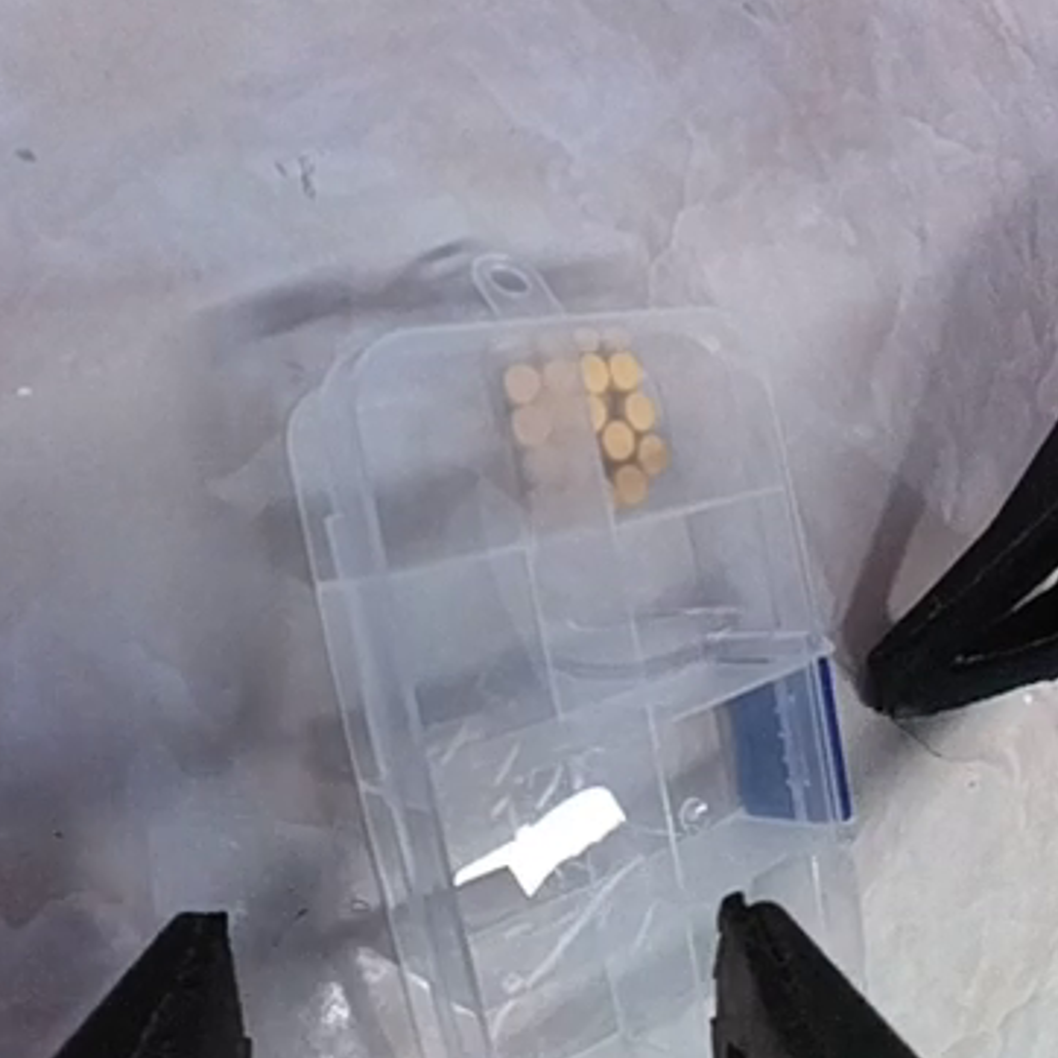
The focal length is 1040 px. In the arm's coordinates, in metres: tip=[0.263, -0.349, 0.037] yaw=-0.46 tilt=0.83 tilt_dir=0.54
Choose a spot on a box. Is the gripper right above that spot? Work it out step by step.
Box: at (550, 711)
Spot straight below the gripper: (354, 902)
Error right in the image ≈ 0.030 m
Error up in the image ≈ 0.024 m
Image right, in the arm's axes = (cos(yaw), sin(yaw)) = (cos(-0.46), sin(-0.46)) = (0.896, -0.444)
Image up, in the arm's axes = (-sin(yaw), cos(yaw)) = (0.444, 0.896)
Move = error right * image right + error up * image up = 0.030 * (0.896, -0.444) + 0.024 * (0.444, 0.896) = (0.038, 0.008) m
Target = tip + move = (0.263, -0.349) + (0.038, 0.008) = (0.301, -0.341) m
Length of the move = sqrt(0.038^2 + 0.008^2) = 0.039 m
Lined up (within 0.02 m)? 0.039 >= 0.02, so no
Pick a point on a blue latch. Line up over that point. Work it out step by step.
Blue latch: at (790, 752)
Spot straight below the gripper: (354, 902)
Error right in the image ≈ 0.068 m
Error up in the image ≈ 0.015 m
Image right, in the arm's axes = (cos(yaw), sin(yaw)) = (cos(-0.46), sin(-0.46)) = (0.896, -0.444)
Image up, in the arm's axes = (-sin(yaw), cos(yaw)) = (0.444, 0.896)
Move = error right * image right + error up * image up = 0.068 * (0.896, -0.444) + 0.015 * (0.444, 0.896) = (0.068, -0.017) m
Target = tip + move = (0.263, -0.349) + (0.068, -0.017) = (0.331, -0.366) m
Length of the move = sqrt(0.068^2 + (-0.017)^2) = 0.070 m
Lined up before moving (within 0.02 m)? 0.070 >= 0.02, so no
